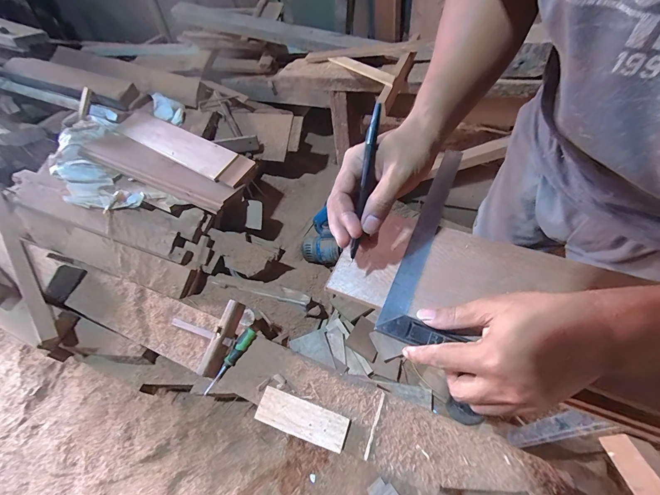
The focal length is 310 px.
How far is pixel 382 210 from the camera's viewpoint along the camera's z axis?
30.0 centimetres

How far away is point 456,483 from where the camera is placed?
1.981 feet

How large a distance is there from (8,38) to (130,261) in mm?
1044

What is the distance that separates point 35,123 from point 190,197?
71.2cm

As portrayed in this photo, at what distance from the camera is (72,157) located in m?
1.075

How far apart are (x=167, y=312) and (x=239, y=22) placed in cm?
111.7

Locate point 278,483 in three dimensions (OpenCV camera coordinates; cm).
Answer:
(-14.6, 67.4, 86.8)

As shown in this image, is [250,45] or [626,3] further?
[250,45]

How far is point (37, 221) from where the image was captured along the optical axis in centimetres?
106.5

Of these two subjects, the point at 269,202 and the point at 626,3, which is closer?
the point at 626,3

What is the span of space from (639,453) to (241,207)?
110.1 cm

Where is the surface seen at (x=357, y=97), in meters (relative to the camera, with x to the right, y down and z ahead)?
(0.088, -0.479, 0.974)

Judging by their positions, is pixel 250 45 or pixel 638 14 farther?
pixel 250 45

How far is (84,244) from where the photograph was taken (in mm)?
1014

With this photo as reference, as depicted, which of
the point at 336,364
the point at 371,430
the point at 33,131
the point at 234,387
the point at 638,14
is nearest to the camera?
the point at 638,14

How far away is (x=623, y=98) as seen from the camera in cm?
22.4

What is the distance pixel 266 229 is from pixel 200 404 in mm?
663

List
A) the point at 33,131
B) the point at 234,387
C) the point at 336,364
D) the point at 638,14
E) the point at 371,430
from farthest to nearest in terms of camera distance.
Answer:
the point at 33,131 → the point at 336,364 → the point at 234,387 → the point at 371,430 → the point at 638,14

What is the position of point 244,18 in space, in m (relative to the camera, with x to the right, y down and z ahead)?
(-0.335, -0.897, 1.196)

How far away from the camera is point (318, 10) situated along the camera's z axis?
5.156 ft

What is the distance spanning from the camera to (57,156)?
106.3 centimetres

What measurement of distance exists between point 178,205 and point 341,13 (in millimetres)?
1062

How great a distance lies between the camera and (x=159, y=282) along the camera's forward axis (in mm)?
982
